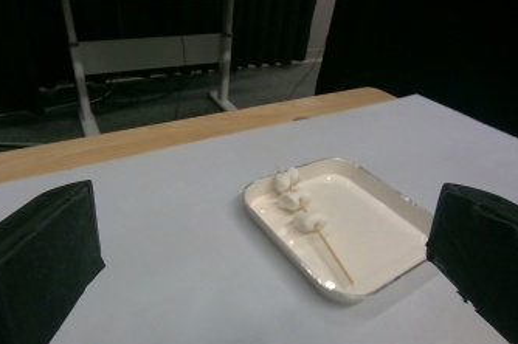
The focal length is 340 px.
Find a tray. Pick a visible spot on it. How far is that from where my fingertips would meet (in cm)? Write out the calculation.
Where the fingertips would meet: pixel (259, 203), depth ≈ 11.4 cm
Tray: pixel (376, 231), depth ≈ 32.0 cm
Forward = object depth - fingertip depth = 32.0 - 11.4 = 20.6 cm
Right of the fingertips ≈ 12.8 cm
Down from the fingertips ≈ 4.0 cm
Total distance = √(forward² + right² + down²) = √(20.6² + 12.8² + 4.0²) = 24.6 cm
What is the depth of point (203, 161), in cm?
39.7
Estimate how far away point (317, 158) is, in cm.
42.0
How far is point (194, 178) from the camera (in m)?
0.370
